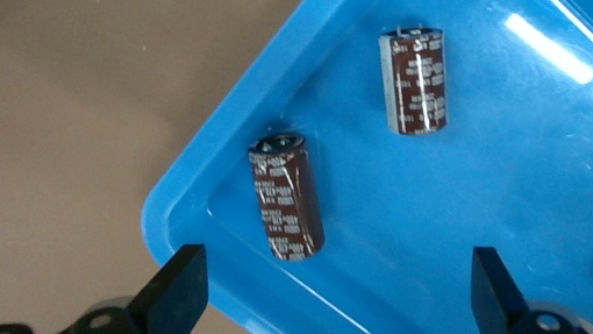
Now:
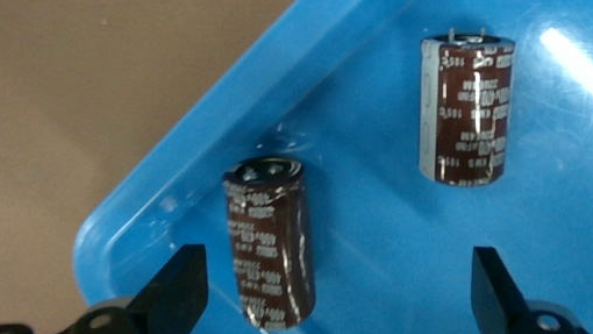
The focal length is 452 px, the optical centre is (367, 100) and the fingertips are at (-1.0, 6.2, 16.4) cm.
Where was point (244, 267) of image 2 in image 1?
[269, 215]
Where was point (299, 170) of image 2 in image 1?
[302, 141]
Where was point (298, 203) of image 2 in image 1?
[303, 163]
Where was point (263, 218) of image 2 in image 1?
[280, 175]
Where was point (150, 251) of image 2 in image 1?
[194, 219]
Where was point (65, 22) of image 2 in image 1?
[115, 51]
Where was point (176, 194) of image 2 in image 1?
[212, 170]
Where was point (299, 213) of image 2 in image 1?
[305, 170]
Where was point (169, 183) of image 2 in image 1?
[205, 164]
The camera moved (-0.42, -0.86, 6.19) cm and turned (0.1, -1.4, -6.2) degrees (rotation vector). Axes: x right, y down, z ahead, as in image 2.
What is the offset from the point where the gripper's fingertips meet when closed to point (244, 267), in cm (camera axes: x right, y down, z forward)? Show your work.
In image 1: (269, 215)
Lens distortion: small
Without the rotation = (269, 215) rotated by (-0.1, 1.4, 6.2) degrees = (269, 205)
Shift in y = 205 - 267 = -62 px
Pixels from centre = 205 - 100 = 105 px
Depth = (focal length * move down - pixels from centre * move ahead) / shift = (452 * (-0.86) - 105 * 6.19) / (-62) = (-388.72 - 649.95) / (-62) = -1038.67 / (-62) = 16.8 cm
Right of the camera = (x - centre x) * depth / focal length = (244 - 367) * 16.8 / 452 = -4.6 cm
Down from the camera = (y - centre y) * depth / focal length = (267 - 100) * 16.8 / 452 = 6.2 cm
Offset = (right, down, depth) - fingertips = (-4.6, 6.2, 16.8) - (-1.0, 6.2, 16.4) = (-3.6, 0.0, 0.4) cm
If I closed now, would that point be between the fingertips? maybe
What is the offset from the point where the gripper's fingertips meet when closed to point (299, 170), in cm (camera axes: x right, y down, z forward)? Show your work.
In image 1: (302, 141)
Lens distortion: small
Without the rotation = (302, 141) rotated by (-0.1, 1.4, 6.2) degrees = (309, 135)
Shift in y = 135 - 170 = -35 px
Pixels from centre = 135 - 100 = 35 px
Depth = (focal length * move down - pixels from centre * move ahead) / shift = (452 * (-0.86) - 35 * 6.19) / (-35) = (-388.72 - 216.65) / (-35) = -605.37 / (-35) = 17.3 cm
Right of the camera = (x - centre x) * depth / focal length = (299 - 367) * 17.3 / 452 = -2.6 cm
Down from the camera = (y - centre y) * depth / focal length = (170 - 100) * 17.3 / 452 = 2.7 cm
Offset = (right, down, depth) - fingertips = (-2.6, 2.7, 17.3) - (-1.0, 6.2, 16.4) = (-1.6, -3.5, 0.9) cm
If I closed now, would that point be between the fingertips? no
